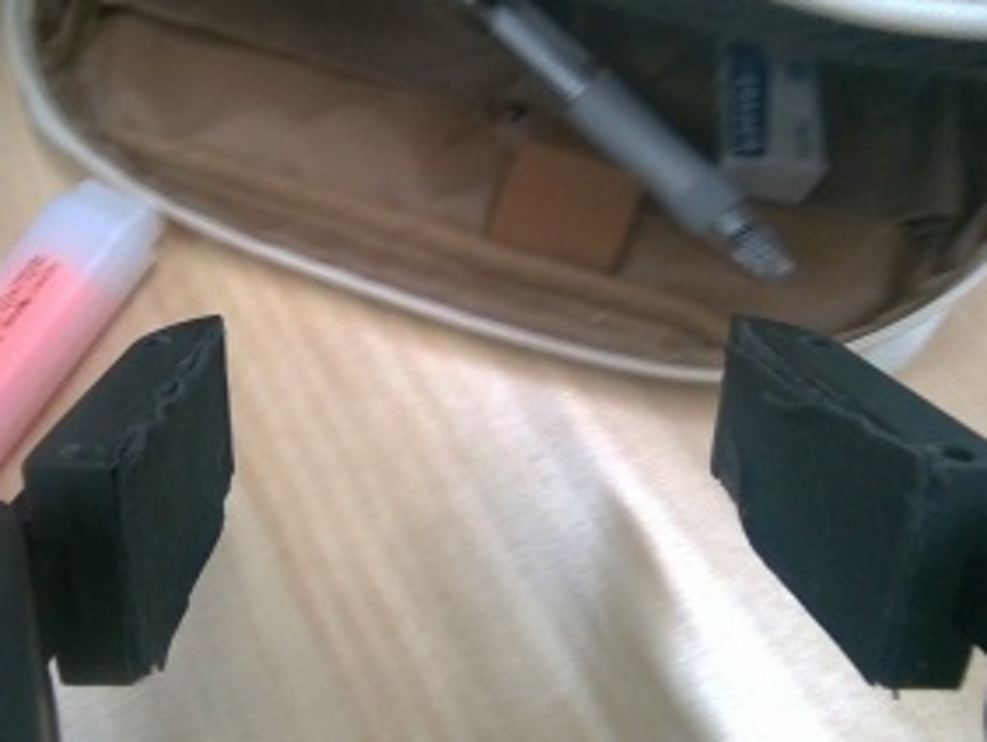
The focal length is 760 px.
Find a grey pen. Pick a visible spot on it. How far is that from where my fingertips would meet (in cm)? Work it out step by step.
Where the fingertips would meet: pixel (468, 365), depth ≈ 11.2 cm
Grey pen: pixel (607, 113), depth ≈ 15.5 cm
Ahead = object depth - fingertip depth = 15.5 - 11.2 = 4.3 cm
Right of the fingertips ≈ 3.2 cm
Down from the fingertips ≈ -4.9 cm
Straight-line distance = sqrt(ahead^2 + right^2 + down^2) = sqrt(4.3^2 + 3.2^2 + (-4.9)^2) = 7.3 cm
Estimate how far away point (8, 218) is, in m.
0.176
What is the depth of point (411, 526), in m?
0.136
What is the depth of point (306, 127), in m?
0.174
